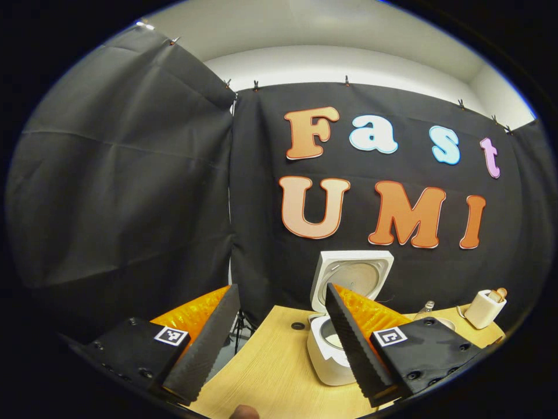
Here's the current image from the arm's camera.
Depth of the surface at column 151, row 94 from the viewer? 40.5 cm
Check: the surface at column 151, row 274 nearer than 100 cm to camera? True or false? True
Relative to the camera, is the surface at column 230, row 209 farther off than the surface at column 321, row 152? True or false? True
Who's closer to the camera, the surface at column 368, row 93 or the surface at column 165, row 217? The surface at column 165, row 217
